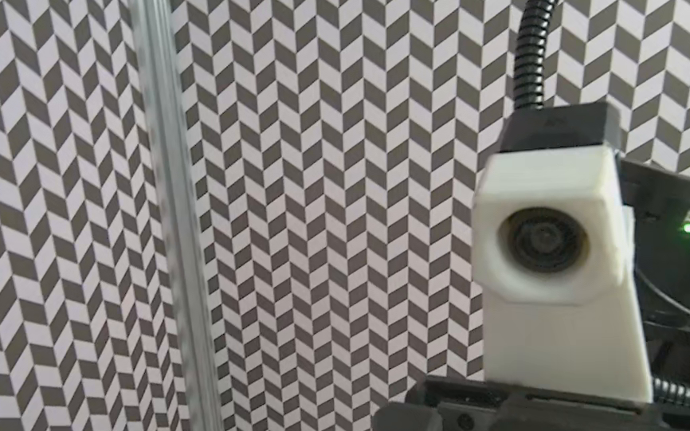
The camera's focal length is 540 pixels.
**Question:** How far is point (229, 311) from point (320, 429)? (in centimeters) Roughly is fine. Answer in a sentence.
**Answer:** The distance of point (229, 311) from point (320, 429) is about 20 cm.

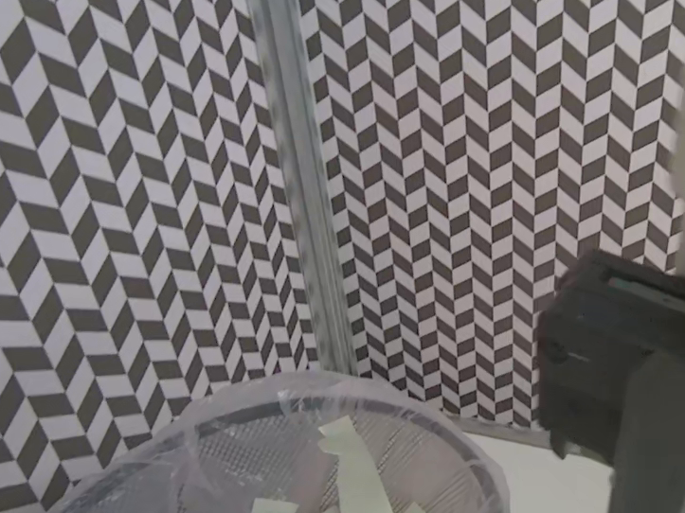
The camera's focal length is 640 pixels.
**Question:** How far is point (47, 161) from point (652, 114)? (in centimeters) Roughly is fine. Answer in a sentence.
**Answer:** The distance of point (47, 161) from point (652, 114) is about 48 cm.

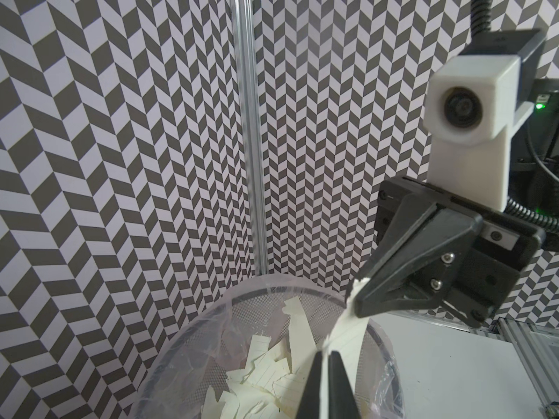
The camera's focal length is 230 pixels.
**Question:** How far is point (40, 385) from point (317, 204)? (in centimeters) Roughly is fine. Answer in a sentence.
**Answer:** The distance of point (40, 385) from point (317, 204) is about 53 cm.

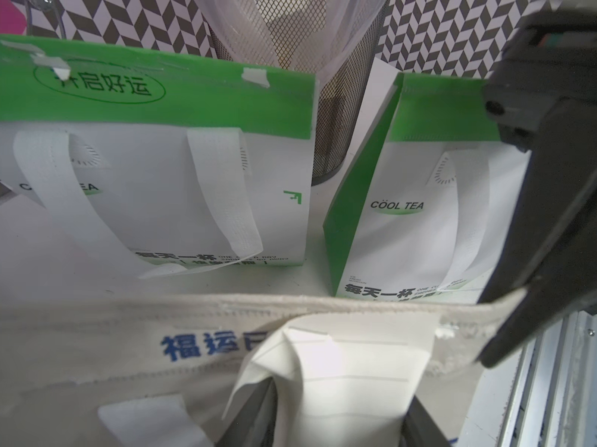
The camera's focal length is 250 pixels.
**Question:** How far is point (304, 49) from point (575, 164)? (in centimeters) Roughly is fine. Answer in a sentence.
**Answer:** The distance of point (304, 49) from point (575, 164) is about 24 cm.

